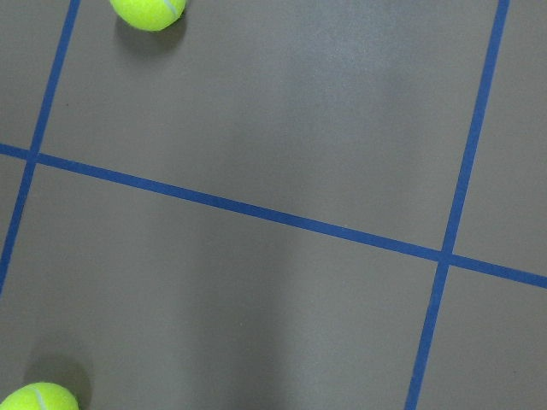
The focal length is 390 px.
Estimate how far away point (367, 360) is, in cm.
36.1
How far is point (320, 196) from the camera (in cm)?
36.9
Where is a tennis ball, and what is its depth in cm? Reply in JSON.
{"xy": [145, 14], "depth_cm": 34.0}
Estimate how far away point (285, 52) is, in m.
0.38
